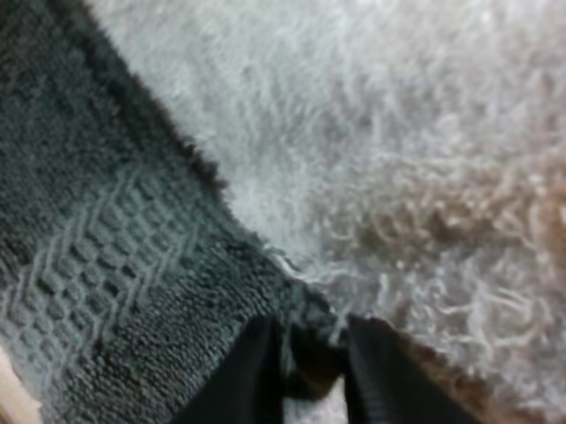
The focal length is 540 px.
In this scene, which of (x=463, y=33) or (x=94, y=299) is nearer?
(x=463, y=33)

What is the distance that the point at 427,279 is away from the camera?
100mm

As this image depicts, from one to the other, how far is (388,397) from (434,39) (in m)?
0.052

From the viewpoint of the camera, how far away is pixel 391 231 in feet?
0.331

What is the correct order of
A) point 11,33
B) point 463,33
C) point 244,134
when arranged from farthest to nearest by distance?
point 11,33, point 244,134, point 463,33

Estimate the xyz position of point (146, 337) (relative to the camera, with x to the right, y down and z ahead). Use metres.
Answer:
(-0.038, 0.032, 0.146)

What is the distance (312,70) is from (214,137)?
0.103 ft

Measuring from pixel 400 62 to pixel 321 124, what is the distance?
21 millimetres

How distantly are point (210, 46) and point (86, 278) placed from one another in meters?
0.074

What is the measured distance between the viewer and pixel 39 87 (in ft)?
0.478

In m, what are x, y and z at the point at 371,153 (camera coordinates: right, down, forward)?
(0.015, -0.012, 0.097)

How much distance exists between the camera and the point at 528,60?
74 millimetres

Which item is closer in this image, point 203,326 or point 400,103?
point 400,103

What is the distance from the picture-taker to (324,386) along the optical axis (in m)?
0.106

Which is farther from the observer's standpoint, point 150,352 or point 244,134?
point 150,352

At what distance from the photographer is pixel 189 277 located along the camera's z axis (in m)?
0.137

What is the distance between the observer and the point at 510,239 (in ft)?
0.287

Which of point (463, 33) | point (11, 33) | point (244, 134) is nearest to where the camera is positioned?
point (463, 33)

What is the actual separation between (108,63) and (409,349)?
9.8 cm

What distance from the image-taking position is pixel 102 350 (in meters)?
0.149

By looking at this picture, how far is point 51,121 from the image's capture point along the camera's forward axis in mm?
147

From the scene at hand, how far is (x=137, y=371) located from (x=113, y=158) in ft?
0.190

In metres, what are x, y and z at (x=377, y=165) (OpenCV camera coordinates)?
(0.016, -0.010, 0.097)
